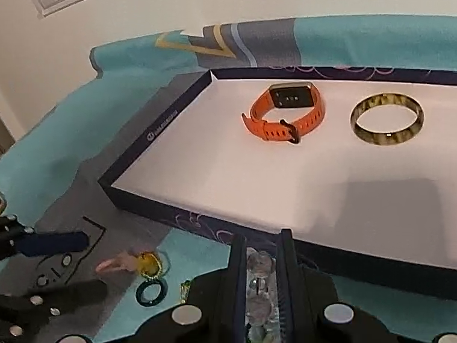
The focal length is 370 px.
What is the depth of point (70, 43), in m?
0.717
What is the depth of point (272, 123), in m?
0.309
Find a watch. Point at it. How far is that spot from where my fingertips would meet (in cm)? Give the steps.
Where the fingertips would meet: at (261, 254), depth ≈ 12.9 cm
Watch: at (294, 93), depth ≈ 33.7 cm
Ahead = object depth - fingertip depth = 33.7 - 12.9 = 20.8 cm
Right of the fingertips ≈ 3.2 cm
Down from the fingertips ≈ -9.1 cm
Total distance = √(ahead² + right² + down²) = √(20.8² + 3.2² + (-9.1)²) = 22.9 cm
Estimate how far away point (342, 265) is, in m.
0.193
